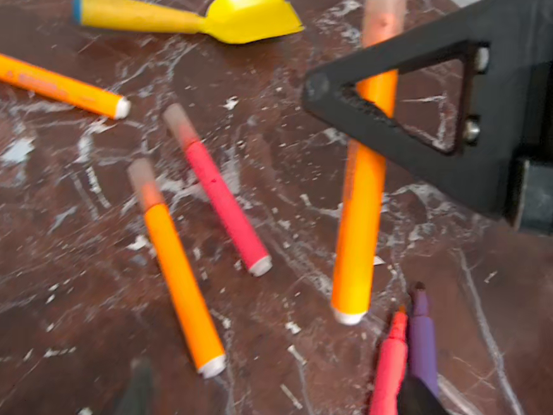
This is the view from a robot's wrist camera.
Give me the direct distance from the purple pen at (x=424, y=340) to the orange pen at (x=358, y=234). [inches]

5.6

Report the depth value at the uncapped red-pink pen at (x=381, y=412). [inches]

9.7

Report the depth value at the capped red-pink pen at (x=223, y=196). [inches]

11.3

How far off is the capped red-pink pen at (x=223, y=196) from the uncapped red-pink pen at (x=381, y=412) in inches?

5.9

